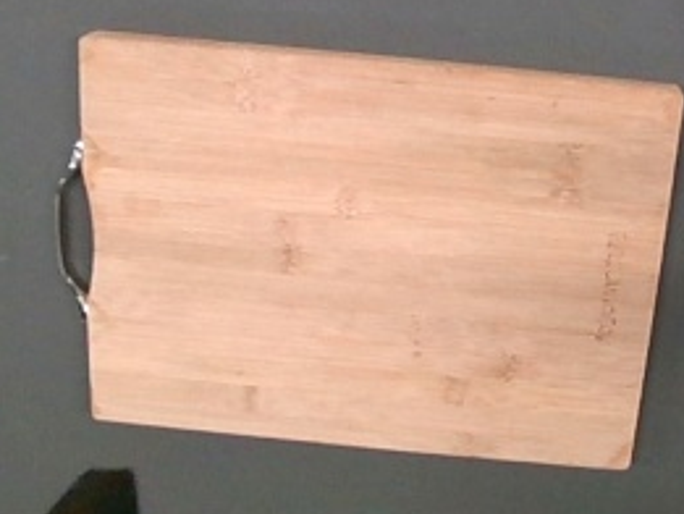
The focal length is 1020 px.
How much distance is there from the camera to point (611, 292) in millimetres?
573

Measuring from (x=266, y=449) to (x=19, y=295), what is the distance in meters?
0.175

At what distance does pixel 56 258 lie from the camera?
637 mm

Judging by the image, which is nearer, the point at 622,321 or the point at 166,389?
the point at 622,321

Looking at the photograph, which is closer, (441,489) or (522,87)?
(522,87)

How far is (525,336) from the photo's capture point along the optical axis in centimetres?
59.3

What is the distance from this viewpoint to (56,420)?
2.231 feet

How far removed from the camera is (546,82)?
53.3 cm

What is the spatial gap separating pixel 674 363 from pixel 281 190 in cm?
25.3

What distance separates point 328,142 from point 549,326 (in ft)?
0.542

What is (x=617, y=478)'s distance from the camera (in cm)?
63.0

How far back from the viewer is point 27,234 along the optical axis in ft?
2.081

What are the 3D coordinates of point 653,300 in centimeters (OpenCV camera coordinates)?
(17.9, 2.6, 57.1)

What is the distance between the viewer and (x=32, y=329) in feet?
2.158

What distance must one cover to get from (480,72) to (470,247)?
102mm

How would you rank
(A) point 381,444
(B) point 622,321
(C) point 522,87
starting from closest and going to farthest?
(C) point 522,87 < (B) point 622,321 < (A) point 381,444

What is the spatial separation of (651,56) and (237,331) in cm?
28.9

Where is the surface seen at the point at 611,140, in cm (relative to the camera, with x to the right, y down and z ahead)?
(14.7, -6.3, 53.8)

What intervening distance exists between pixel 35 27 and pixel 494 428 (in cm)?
35.1

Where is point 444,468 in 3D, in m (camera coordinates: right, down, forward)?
(0.066, 0.131, 0.647)

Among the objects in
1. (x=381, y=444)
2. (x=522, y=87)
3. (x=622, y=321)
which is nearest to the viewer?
(x=522, y=87)

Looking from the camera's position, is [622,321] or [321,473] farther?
[321,473]

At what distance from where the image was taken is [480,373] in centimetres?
60.8
